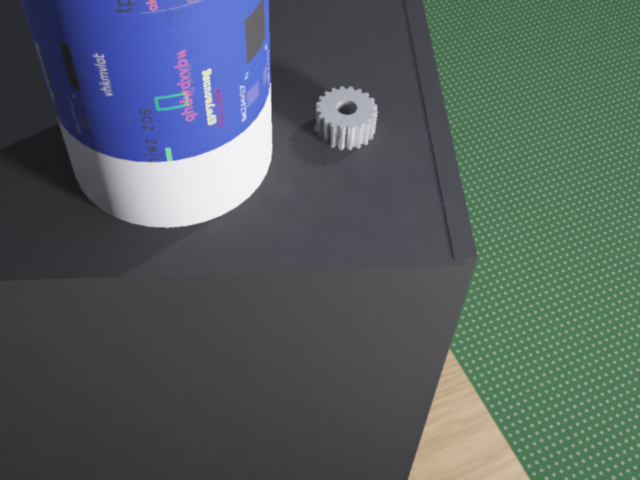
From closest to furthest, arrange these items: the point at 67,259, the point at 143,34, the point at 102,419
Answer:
1. the point at 143,34
2. the point at 67,259
3. the point at 102,419

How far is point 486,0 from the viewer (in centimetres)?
272.1

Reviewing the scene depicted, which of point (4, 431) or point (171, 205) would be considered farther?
point (4, 431)

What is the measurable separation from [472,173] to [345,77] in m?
1.906

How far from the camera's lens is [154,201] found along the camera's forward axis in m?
0.329

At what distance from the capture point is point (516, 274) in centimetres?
206.1

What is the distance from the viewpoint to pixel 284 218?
0.347 m

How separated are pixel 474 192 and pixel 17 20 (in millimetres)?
1888

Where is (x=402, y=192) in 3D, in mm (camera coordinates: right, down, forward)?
(36, -21, 358)

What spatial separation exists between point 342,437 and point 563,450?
145.7cm

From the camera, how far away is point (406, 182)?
0.361 metres

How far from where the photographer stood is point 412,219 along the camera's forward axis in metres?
0.349

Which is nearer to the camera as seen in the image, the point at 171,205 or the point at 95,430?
the point at 171,205

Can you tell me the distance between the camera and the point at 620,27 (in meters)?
2.658

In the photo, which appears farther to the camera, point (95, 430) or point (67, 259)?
point (95, 430)

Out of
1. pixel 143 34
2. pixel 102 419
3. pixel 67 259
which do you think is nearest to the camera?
pixel 143 34

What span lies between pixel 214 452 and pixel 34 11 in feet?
0.932

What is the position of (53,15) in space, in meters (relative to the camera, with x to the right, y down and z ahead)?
(-0.086, -0.072, 0.264)

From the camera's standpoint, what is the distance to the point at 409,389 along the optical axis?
423mm

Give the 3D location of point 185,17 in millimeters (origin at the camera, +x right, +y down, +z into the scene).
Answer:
(-43, -71, 262)

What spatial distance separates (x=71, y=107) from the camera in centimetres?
30.0

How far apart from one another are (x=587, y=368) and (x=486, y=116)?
829 millimetres

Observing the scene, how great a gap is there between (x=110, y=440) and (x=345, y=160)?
0.687ft
